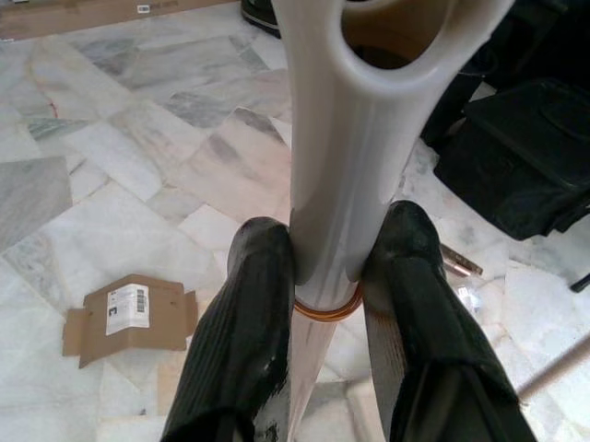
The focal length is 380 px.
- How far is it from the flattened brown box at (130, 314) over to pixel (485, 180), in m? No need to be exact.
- approx 0.91 m
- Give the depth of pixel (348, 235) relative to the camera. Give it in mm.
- Around 77 mm.
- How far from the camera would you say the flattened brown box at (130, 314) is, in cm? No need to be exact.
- Estimated at 70 cm.
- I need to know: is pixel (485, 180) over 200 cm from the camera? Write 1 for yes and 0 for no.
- 0
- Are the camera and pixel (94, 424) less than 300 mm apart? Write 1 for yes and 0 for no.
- 0
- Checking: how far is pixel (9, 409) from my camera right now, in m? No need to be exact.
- Approximately 0.63 m.
